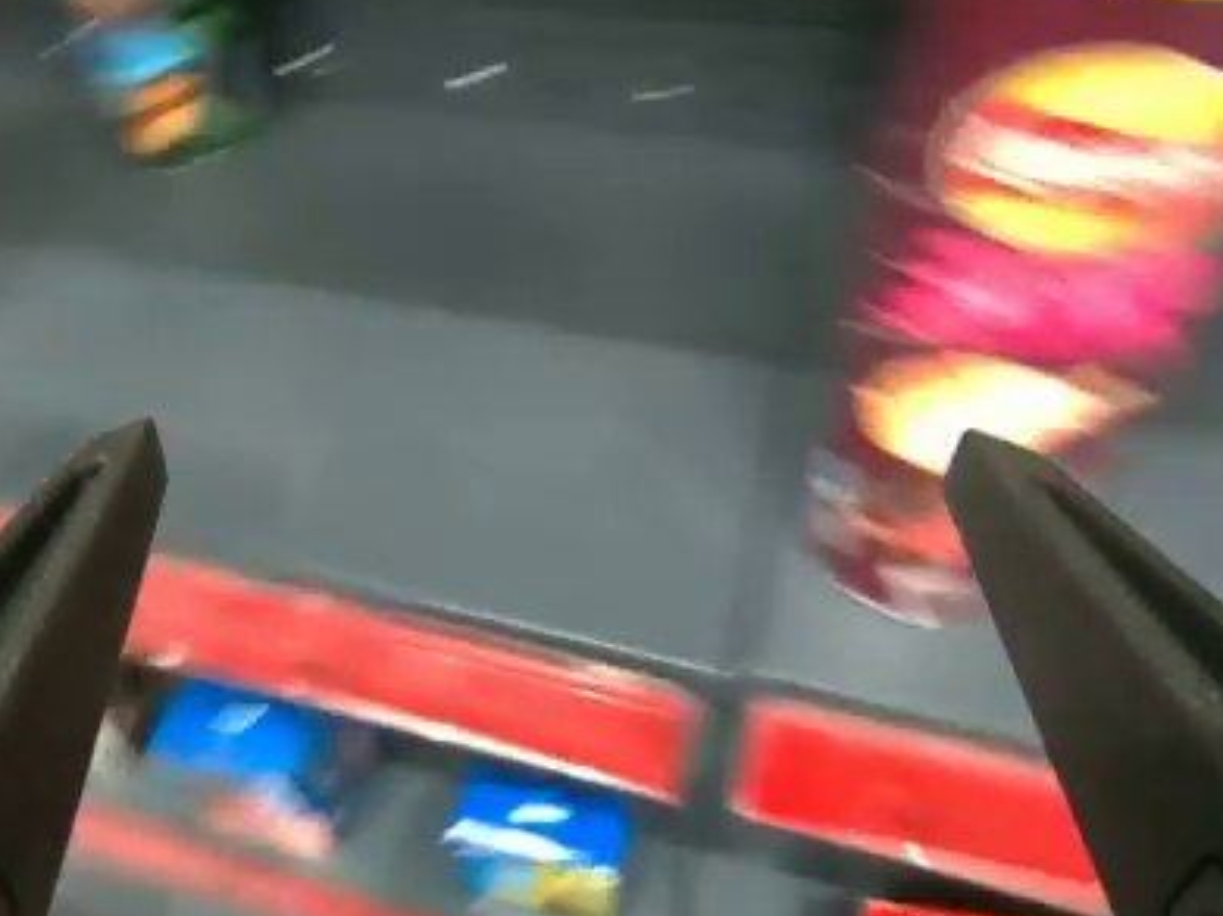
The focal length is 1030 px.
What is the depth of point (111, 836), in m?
0.694
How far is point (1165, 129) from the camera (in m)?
0.189
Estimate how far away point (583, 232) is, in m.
0.464
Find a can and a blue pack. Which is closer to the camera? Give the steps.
Can: at (1124, 57), depth ≈ 18.1 cm
Blue pack: at (539, 836), depth ≈ 52.5 cm
Compare the depths: 18.1 < 52.5
Closer to the camera: can
